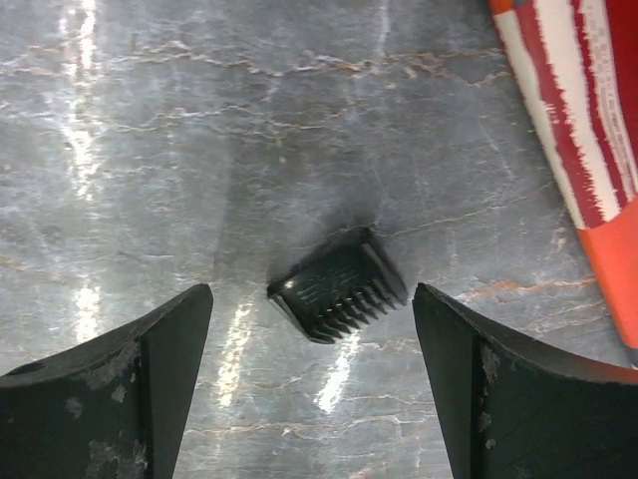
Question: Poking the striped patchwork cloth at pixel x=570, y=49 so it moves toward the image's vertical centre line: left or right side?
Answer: Right

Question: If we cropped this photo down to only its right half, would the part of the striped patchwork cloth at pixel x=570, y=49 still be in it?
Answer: Yes

